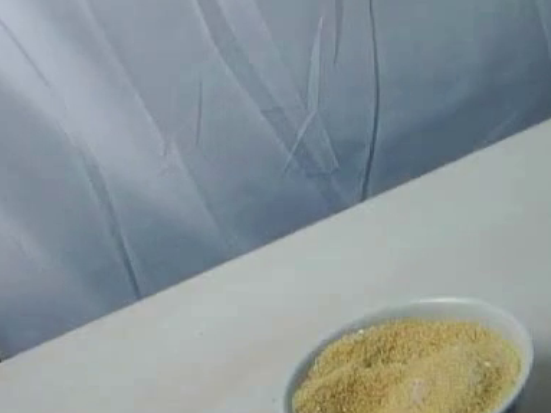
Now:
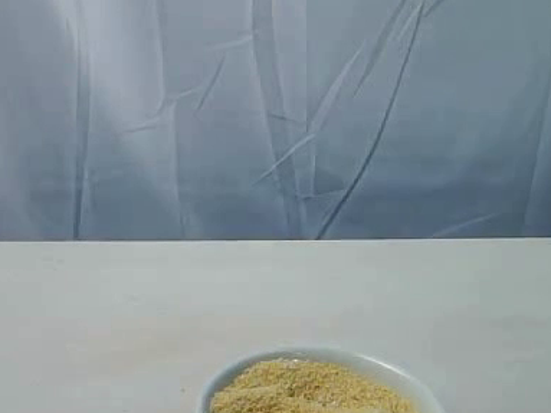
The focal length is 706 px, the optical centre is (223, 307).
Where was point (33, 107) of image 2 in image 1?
[55, 201]
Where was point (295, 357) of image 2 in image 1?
[359, 328]
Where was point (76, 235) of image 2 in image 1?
[138, 296]
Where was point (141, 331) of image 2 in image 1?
[219, 361]
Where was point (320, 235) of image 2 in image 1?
[361, 198]
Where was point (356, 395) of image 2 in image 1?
[431, 340]
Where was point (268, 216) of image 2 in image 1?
[305, 204]
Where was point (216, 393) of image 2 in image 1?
[295, 393]
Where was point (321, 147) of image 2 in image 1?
[327, 119]
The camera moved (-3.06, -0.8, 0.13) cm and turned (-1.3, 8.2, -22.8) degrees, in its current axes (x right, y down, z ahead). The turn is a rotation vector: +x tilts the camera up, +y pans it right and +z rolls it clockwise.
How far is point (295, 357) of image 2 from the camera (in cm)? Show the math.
Same point in image 1: (359, 328)
Lens distortion: small
Without the rotation = (359, 328) rotated by (1.3, -8.2, 22.8) degrees = (244, 343)
Shift in x = 244 - 295 = -51 px
Pixels from centre = 244 - 223 = 21 px
Depth = (focal length · move right - pixels from centre · move ahead) / shift = (706 · (-3.06) - 21 · 0.13) / (-51) = (-2160.36 - 2.73) / (-51) = -2163.09 / (-51) = 42.4 cm
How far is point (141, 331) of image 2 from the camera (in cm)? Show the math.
Same point in image 1: (219, 361)
Lens distortion: small
Without the rotation = (219, 361) rotated by (1.3, -8.2, 22.8) degrees = (102, 320)
Shift in x = 102 - 141 = -39 px
Pixels from centre = 102 - 223 = -121 px
Depth = (focal length · move right - pixels from centre · move ahead) / shift = (706 · (-3.06) - (-121) · 0.13) / (-39) = (-2160.36 - (-15.73)) / (-39) = -2144.63 / (-39) = 55.0 cm
